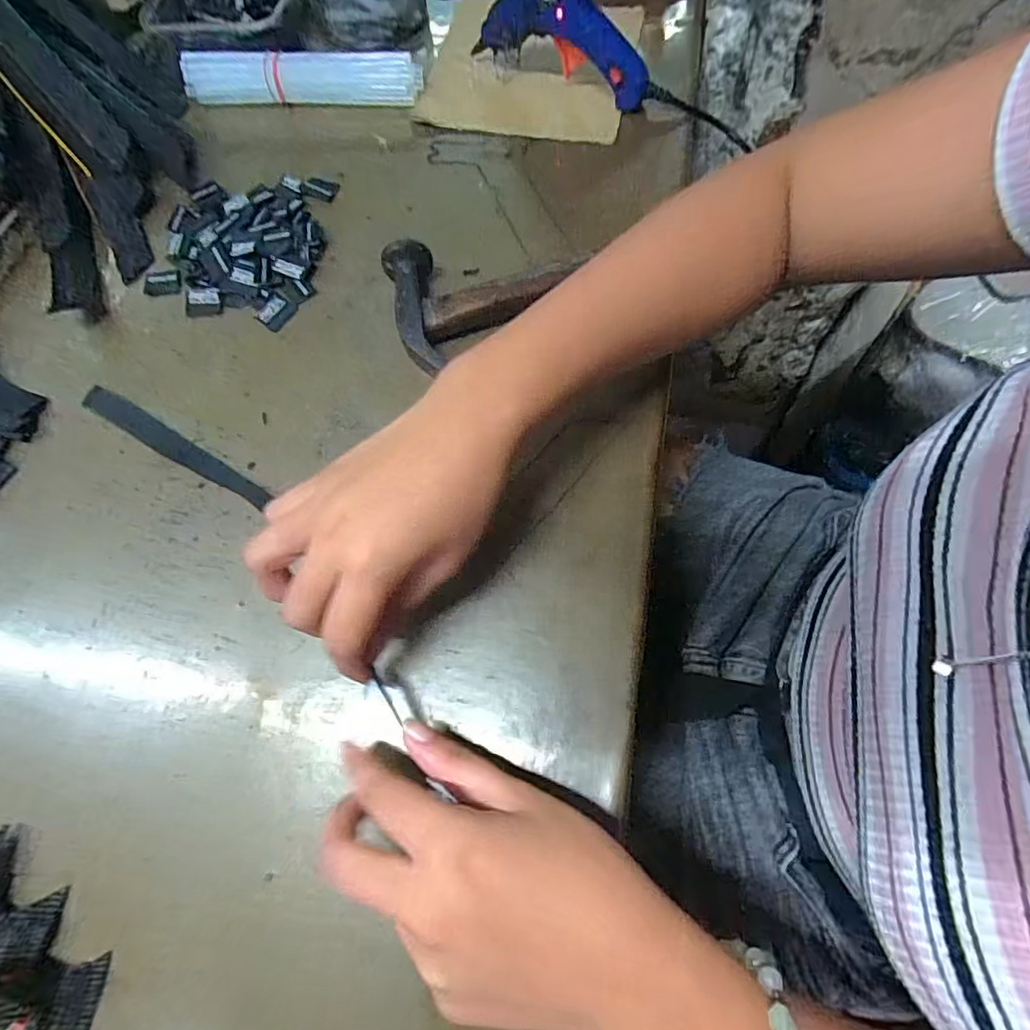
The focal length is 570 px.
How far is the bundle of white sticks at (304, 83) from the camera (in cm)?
44.7
